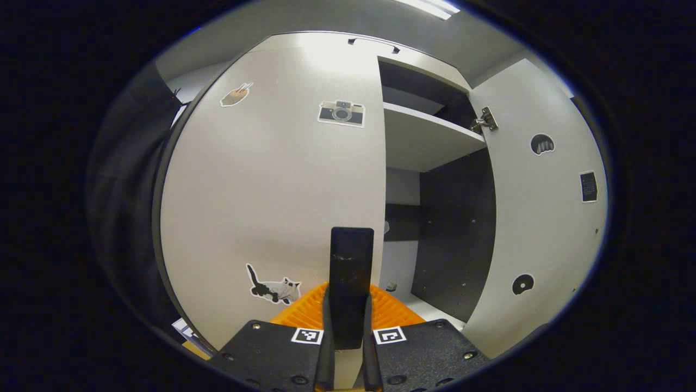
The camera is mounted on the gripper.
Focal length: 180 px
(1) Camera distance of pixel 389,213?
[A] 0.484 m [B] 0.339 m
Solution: A
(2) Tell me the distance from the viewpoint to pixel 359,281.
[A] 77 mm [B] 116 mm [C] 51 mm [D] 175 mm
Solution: B
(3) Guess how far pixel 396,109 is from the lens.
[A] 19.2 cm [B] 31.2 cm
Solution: A
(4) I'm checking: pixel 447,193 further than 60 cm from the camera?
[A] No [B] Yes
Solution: A
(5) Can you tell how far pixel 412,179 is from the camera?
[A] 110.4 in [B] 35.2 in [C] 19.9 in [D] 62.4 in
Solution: C
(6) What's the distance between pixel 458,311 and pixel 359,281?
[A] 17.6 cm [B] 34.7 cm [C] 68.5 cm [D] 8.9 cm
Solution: B
